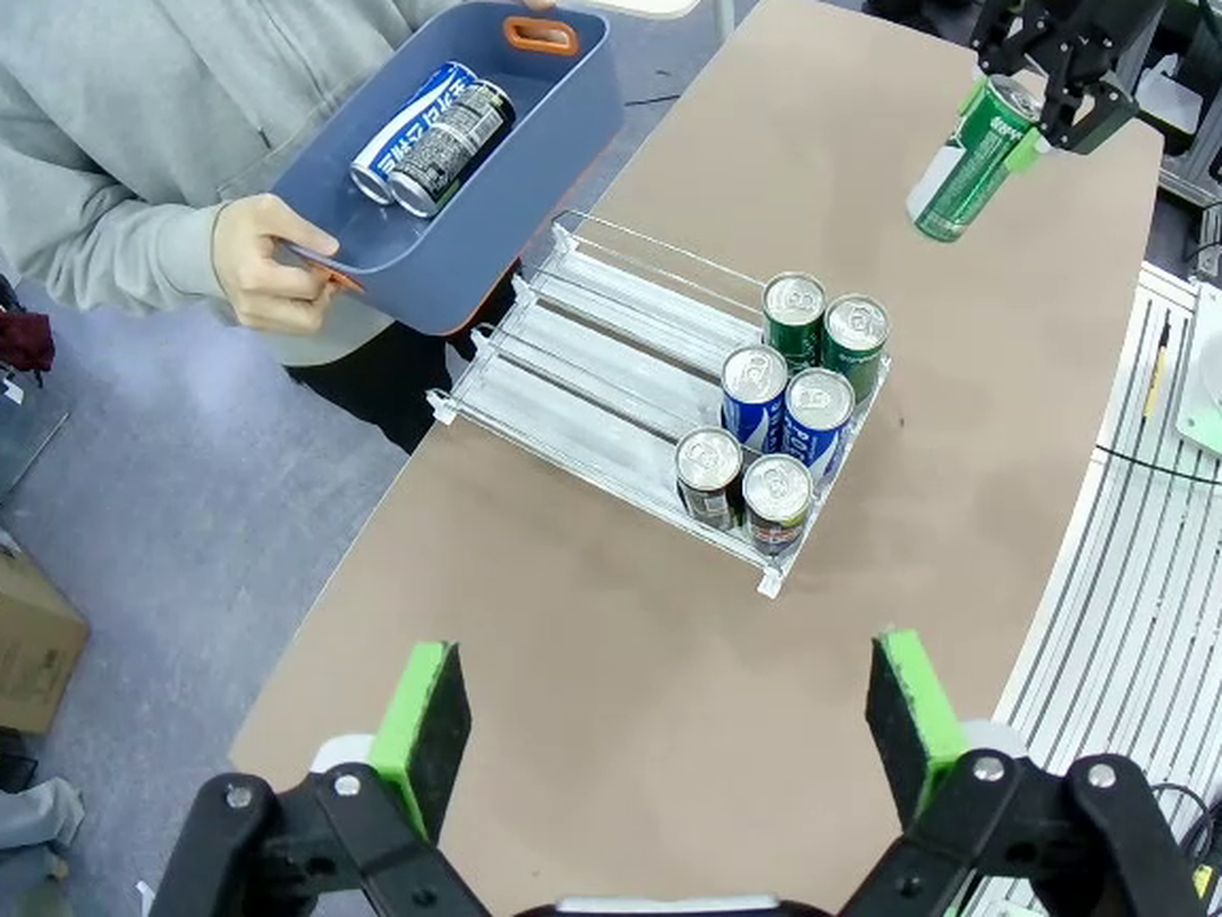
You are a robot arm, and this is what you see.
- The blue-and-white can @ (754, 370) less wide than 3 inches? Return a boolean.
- true
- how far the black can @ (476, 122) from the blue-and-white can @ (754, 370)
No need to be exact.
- Close to 12 inches.
